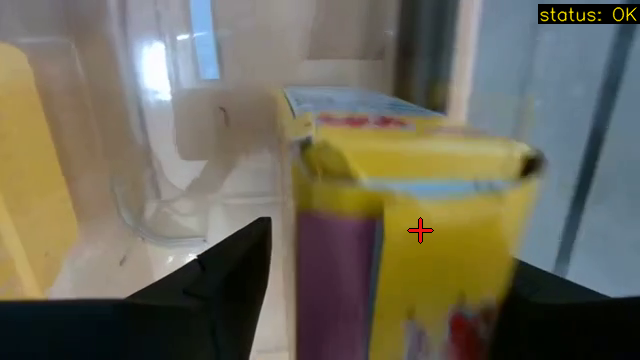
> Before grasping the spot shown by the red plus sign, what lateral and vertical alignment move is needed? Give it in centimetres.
right 0.5 cm and up 3.2 cm
